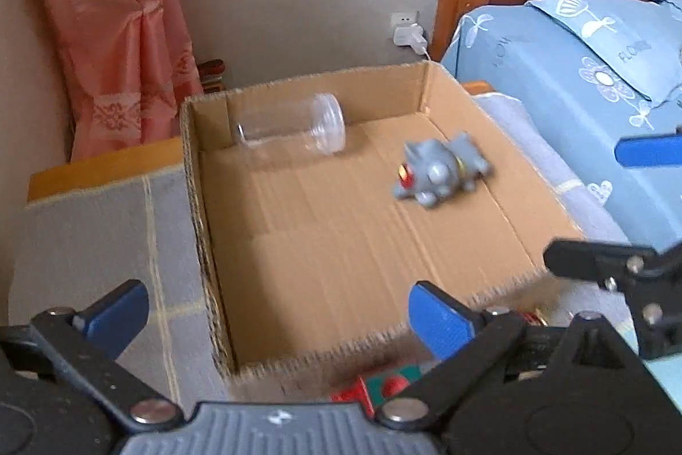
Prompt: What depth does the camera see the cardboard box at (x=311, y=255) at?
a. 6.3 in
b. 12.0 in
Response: b. 12.0 in

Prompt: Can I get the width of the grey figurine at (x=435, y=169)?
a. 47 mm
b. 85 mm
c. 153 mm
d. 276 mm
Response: a. 47 mm

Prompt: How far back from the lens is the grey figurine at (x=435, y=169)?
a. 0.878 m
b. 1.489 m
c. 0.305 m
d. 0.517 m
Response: c. 0.305 m

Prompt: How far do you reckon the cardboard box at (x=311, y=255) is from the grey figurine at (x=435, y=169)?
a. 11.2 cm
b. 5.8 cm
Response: a. 11.2 cm

